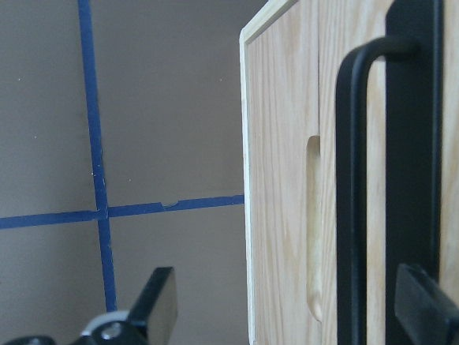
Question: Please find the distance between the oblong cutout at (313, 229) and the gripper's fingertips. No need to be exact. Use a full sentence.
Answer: The oblong cutout at (313, 229) is located 0.09 m from the end effector's fingertips.

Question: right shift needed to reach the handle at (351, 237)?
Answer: yes

